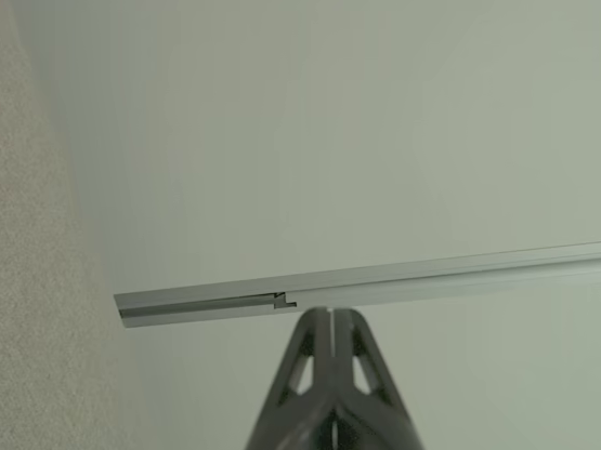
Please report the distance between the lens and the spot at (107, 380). 0.381 meters.
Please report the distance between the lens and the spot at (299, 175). 0.584 meters.
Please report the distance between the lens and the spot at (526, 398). 0.707 meters.
